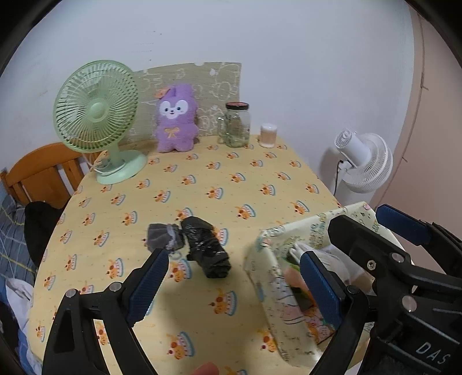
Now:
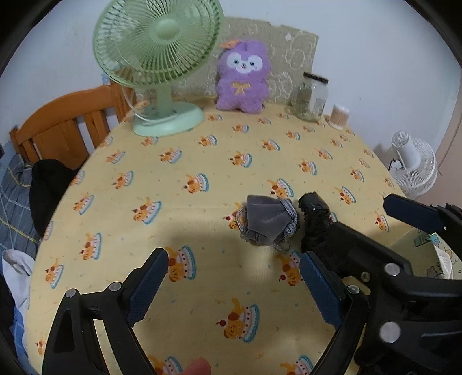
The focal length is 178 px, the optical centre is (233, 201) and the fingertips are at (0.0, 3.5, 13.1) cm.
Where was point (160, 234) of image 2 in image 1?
[107, 252]
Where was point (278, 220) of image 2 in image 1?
[162, 238]
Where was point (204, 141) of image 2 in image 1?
[141, 185]
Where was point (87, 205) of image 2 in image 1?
[68, 237]
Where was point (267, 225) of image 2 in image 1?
[154, 242]
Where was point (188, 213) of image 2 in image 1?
[122, 238]
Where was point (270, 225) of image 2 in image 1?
[156, 242]
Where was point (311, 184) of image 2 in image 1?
[212, 208]
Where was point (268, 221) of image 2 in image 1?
[155, 240]
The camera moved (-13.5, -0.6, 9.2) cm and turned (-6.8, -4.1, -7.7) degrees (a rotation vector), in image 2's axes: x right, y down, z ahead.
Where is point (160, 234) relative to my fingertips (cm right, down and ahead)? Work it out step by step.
Same point in image 1: (107, 252)
Lens distortion: too large to triangulate
Depth by eye ~ 18.3 cm
Right of the camera ~ -8.0 cm
Down from the camera ~ 3.6 cm
From the fingertips = (right, down, depth) - fingertips = (-8.0, 3.6, 18.3) - (0.0, 3.5, 13.1) = (-8.0, 0.1, 5.2) cm
Would the fingertips close on that exact spot? no
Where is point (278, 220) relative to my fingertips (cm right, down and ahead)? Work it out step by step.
Same point in image 1: (162, 238)
Lens distortion: too large to triangulate
Depth by eye ~ 16.3 cm
Right of the camera ~ 4.3 cm
Down from the camera ~ 1.8 cm
From the fingertips = (right, down, depth) - fingertips = (4.3, 1.8, 16.3) - (0.0, 3.5, 13.1) = (4.3, -1.7, 3.2) cm
Would the fingertips close on that exact spot? no
